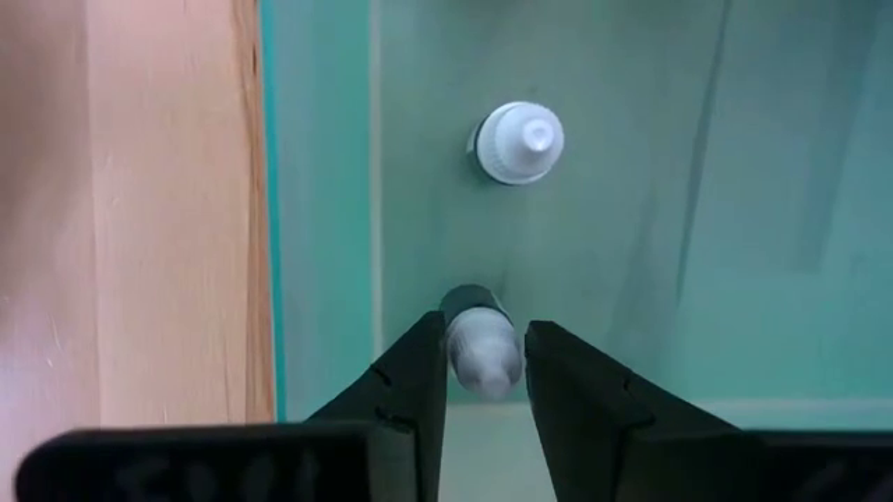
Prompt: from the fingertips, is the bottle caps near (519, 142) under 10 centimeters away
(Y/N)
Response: Y.

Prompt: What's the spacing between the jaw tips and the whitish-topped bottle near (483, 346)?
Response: Approx. 0.9 centimeters.

